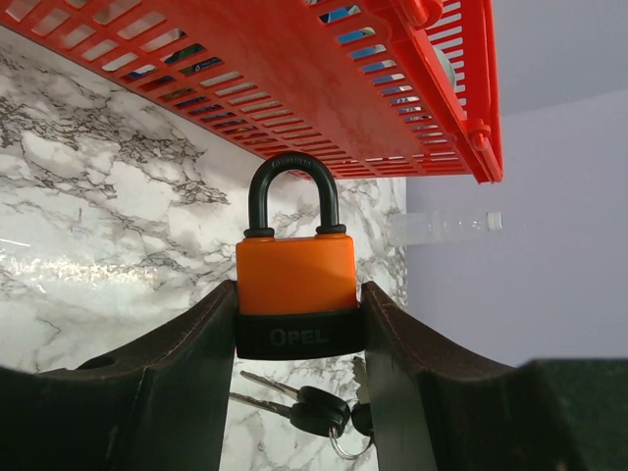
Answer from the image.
In this image, which is closer: the spot at pixel (404, 392) or the spot at pixel (215, 103)?
The spot at pixel (404, 392).
Estimate the camera's range to the spot at pixel (509, 127). (Unit: centimetres) Round it.
84 cm.
At what distance from the camera does the spot at pixel (494, 318) appear, in centimetres? Round it.
79 cm.
The spot at pixel (595, 171) and the spot at pixel (16, 251): which of them is farther from the lens?
The spot at pixel (595, 171).
What's the distance to the spot at pixel (26, 316) from the camera position, in centimetres? Round it.
24 cm.
